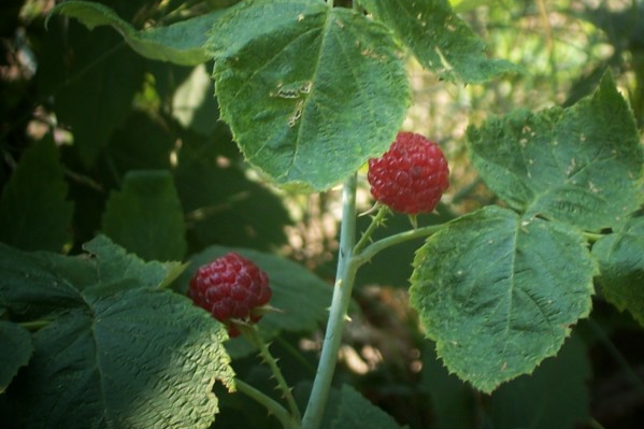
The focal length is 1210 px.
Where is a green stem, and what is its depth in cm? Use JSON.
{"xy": [272, 368], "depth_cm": 19.4}
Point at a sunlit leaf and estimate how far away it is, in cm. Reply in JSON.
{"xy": [308, 86], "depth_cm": 17.4}
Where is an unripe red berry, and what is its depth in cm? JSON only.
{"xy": [231, 290], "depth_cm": 20.3}
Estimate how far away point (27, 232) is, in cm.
23.9
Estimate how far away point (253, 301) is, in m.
0.20
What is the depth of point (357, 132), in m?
0.17
